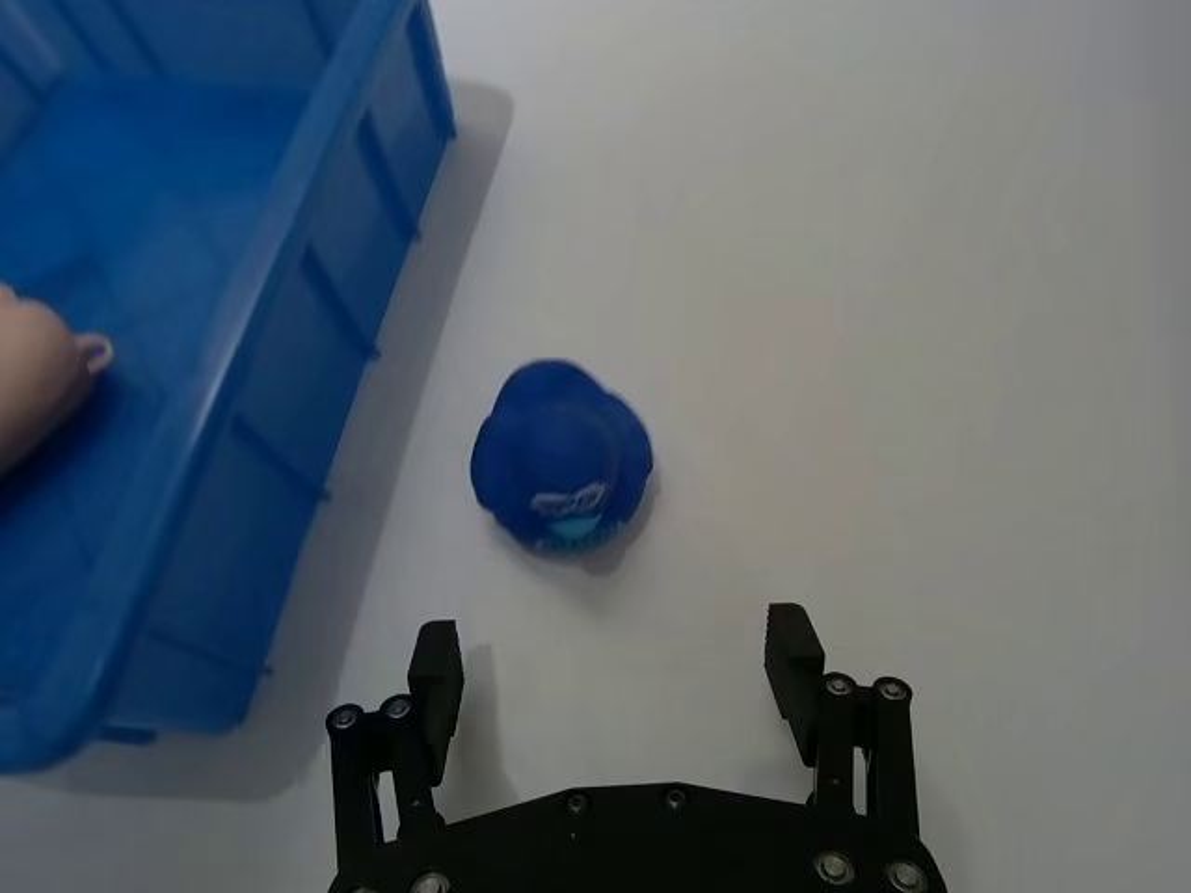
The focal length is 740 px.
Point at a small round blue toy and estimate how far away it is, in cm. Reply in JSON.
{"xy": [561, 464], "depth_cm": 16.6}
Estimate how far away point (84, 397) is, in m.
0.21
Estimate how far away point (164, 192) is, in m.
0.26
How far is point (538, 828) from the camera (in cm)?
10.8
